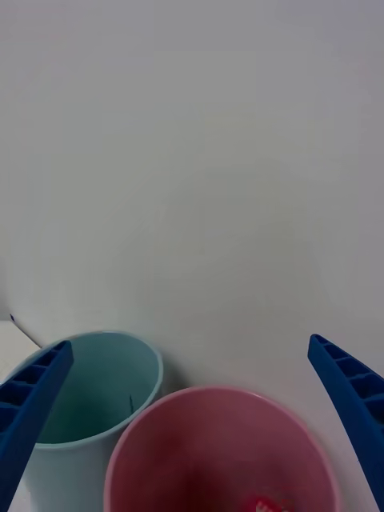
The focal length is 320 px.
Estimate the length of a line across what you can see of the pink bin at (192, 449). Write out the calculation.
Physical size ≈ 16.1 cm
Edges: (114, 449), (321, 449)
Size in pixels = 321 - 114 = 207 px
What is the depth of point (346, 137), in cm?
18.6
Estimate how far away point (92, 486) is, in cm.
27.8
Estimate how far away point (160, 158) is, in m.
0.295
